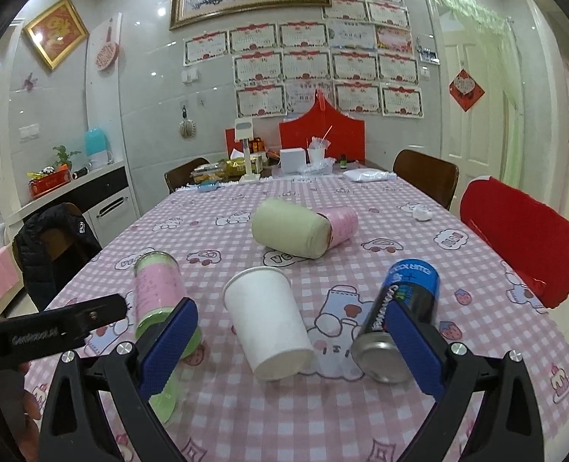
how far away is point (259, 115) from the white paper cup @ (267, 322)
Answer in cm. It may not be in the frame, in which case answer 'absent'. 125.0 cm
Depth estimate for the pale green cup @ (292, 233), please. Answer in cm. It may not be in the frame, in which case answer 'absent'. 33.0 cm
